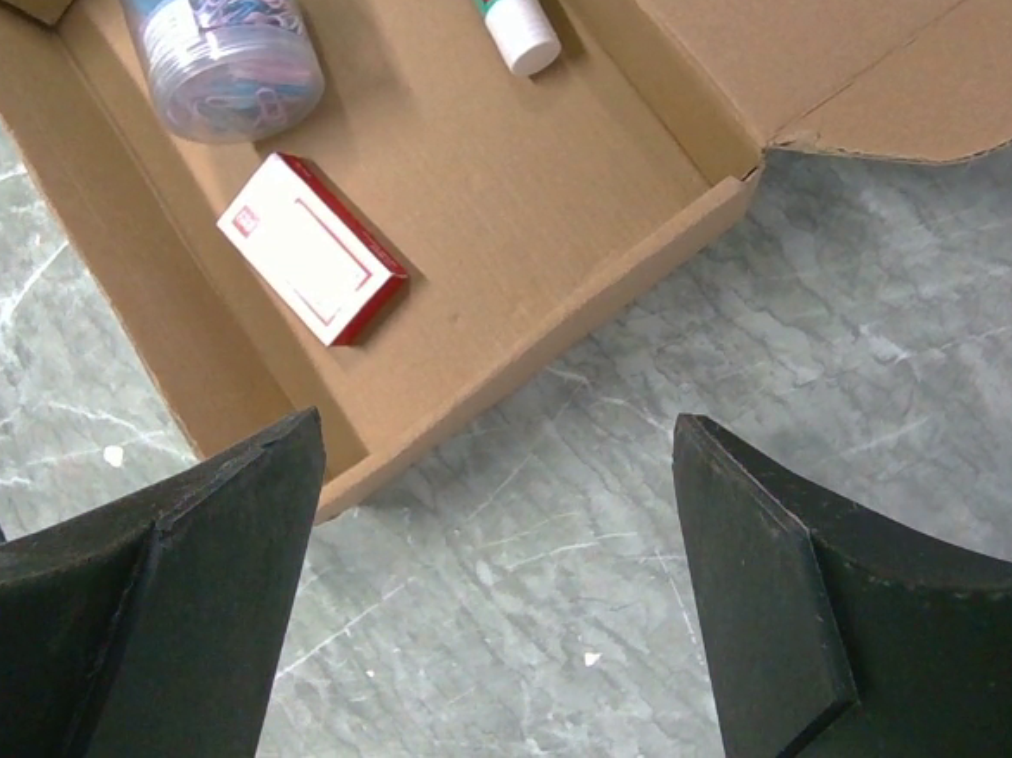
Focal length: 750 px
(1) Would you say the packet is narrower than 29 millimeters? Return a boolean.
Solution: false
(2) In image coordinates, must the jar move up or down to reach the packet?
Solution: down
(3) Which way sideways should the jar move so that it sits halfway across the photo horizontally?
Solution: right
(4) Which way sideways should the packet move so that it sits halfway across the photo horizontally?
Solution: right
